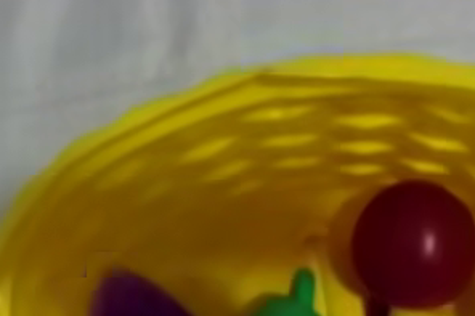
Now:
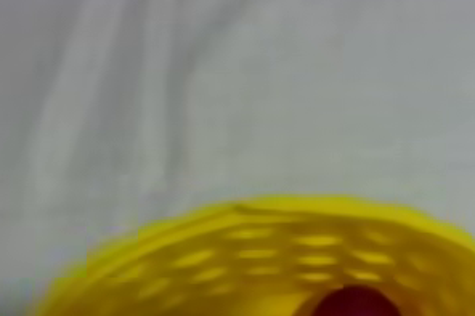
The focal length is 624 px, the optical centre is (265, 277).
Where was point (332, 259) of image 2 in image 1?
[387, 146]
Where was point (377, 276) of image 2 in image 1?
[444, 168]
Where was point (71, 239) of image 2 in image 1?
[61, 140]
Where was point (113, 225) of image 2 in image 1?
[110, 119]
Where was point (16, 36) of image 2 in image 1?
out of view
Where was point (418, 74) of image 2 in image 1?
out of view
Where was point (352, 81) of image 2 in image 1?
out of view
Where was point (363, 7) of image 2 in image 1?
out of view
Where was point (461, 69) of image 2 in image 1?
out of view
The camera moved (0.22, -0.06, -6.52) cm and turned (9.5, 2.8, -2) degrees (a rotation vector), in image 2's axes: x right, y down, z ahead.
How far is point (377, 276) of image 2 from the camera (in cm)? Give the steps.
Match in image 1: (444, 168)
Lens distortion: too large to triangulate
Depth ≈ 28.4 cm
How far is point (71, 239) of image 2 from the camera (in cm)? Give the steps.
Match in image 1: (61, 140)
Lens distortion: too large to triangulate
Depth ≈ 36.4 cm
